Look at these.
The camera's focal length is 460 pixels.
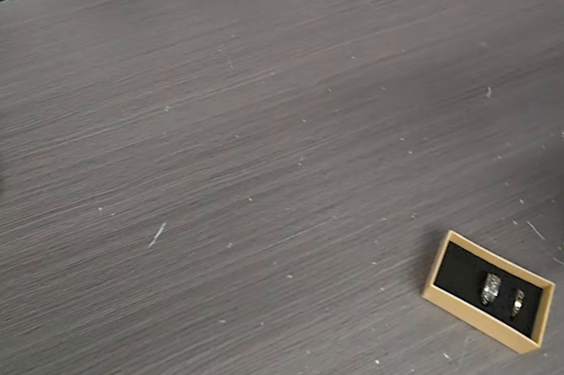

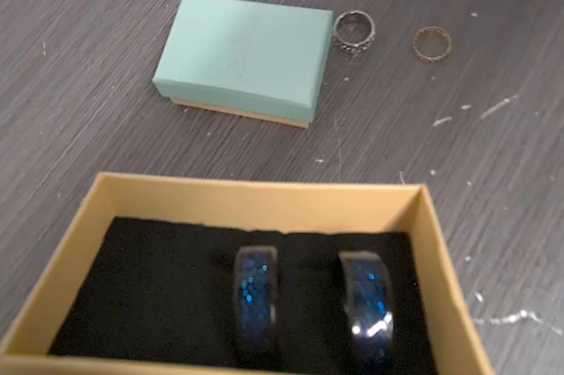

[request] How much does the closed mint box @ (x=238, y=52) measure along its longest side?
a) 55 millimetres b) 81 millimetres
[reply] b) 81 millimetres
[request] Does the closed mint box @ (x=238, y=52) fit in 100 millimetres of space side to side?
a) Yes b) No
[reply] a) Yes
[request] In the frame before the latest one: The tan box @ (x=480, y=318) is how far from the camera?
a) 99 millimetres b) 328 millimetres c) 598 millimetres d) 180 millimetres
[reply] b) 328 millimetres
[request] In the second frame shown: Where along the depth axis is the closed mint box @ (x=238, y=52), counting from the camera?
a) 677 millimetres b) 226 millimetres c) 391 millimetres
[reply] b) 226 millimetres
